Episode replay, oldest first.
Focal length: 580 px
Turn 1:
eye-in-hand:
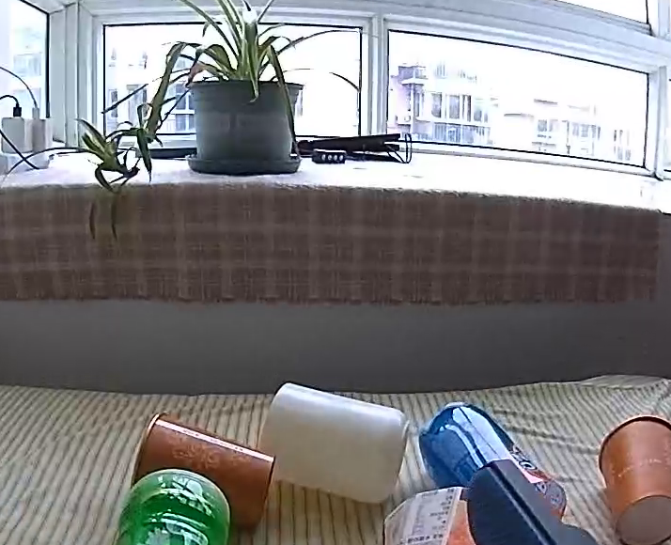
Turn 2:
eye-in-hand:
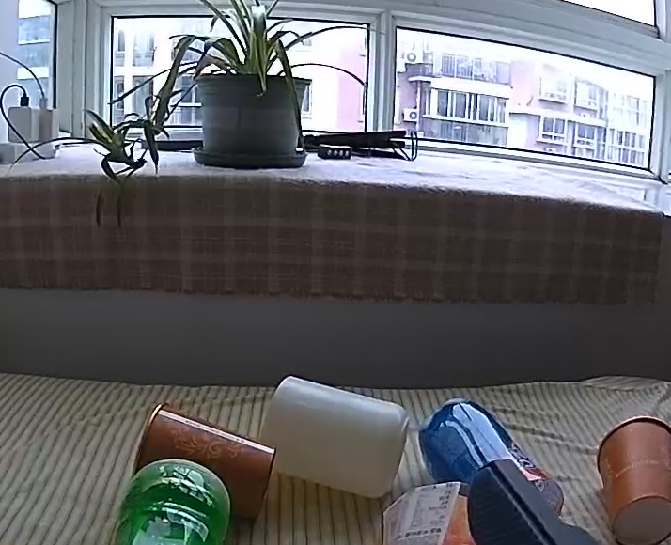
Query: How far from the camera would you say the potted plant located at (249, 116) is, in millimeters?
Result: Its depth is about 679 mm.
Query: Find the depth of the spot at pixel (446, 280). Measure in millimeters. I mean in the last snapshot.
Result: Somewhere near 657 mm.
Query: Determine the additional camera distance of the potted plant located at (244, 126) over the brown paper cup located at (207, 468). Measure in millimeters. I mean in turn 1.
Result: Depth difference is 344 mm.
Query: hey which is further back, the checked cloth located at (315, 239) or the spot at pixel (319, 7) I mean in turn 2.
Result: The spot at pixel (319, 7) is further away.
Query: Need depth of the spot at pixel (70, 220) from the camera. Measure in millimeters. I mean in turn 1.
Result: 567 mm from the camera.
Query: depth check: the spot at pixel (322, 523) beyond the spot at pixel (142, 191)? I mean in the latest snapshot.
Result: no
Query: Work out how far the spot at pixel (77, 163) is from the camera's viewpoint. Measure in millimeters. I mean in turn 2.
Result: I'd estimate 646 mm.
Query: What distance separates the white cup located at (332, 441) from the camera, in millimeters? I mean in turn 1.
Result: Its depth is about 374 mm.
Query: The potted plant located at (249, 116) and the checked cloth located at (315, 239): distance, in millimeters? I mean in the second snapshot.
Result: Around 181 mm.
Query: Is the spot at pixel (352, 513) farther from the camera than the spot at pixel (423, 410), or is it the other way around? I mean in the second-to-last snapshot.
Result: It would be the spot at pixel (423, 410).
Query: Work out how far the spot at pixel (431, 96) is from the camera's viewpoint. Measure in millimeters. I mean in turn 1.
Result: The depth is 1385 mm.
